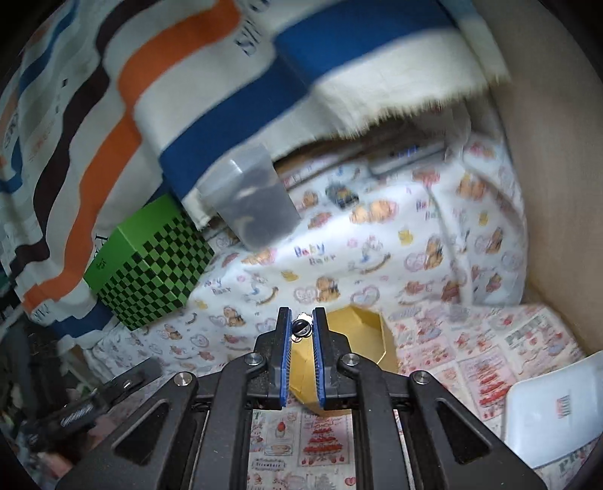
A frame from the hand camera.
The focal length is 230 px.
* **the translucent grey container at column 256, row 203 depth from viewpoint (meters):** 0.24
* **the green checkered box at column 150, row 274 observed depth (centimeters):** 24
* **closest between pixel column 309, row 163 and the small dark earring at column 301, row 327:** small dark earring at column 301, row 327
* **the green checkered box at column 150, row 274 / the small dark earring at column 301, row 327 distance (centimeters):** 22
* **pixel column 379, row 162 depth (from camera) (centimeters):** 25
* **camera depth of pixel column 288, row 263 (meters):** 0.24
